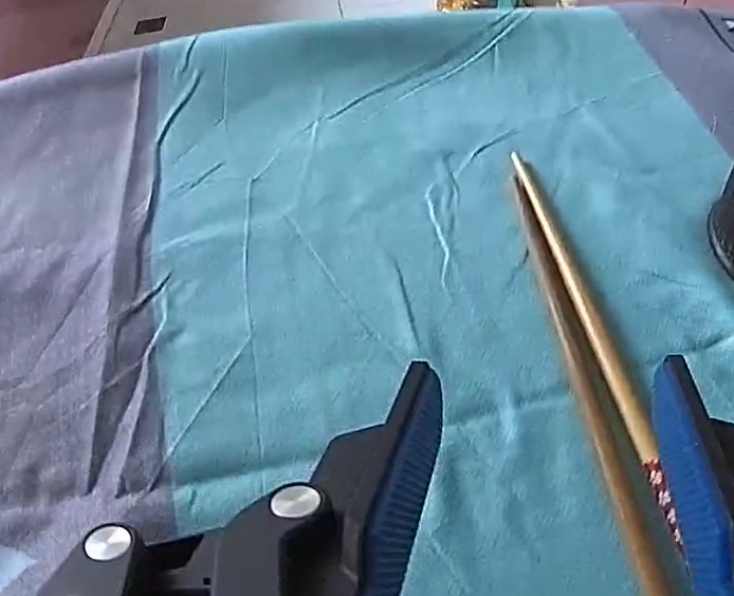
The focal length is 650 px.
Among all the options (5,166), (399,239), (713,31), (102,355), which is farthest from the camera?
(713,31)

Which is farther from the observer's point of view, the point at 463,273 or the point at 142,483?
the point at 463,273

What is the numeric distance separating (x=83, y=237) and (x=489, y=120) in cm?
18.1

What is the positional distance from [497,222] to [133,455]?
0.153 meters

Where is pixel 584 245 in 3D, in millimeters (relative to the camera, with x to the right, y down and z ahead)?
(79, -19, 228)

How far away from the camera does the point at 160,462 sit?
0.599ft

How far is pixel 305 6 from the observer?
1.945 metres

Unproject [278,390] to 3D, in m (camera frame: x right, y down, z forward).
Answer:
(-0.028, 0.028, 0.198)

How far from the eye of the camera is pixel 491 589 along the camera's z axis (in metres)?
0.154

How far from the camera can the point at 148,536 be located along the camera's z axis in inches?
6.59

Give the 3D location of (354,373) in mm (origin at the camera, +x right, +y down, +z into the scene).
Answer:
(-4, 23, 200)

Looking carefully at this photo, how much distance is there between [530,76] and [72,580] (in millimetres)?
293

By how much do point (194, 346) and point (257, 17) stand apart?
193.4 cm

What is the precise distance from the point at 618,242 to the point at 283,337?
0.410 ft

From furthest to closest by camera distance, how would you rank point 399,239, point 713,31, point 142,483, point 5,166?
point 713,31, point 5,166, point 399,239, point 142,483

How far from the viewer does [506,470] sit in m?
0.176

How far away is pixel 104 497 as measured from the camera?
0.575 feet

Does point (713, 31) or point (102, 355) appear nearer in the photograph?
point (102, 355)

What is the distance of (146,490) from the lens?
0.177m

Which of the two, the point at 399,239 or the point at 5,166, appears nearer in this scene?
the point at 399,239

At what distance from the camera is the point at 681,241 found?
8.90 inches

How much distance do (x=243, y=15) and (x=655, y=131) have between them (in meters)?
1.917

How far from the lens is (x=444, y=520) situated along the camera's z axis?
168 millimetres
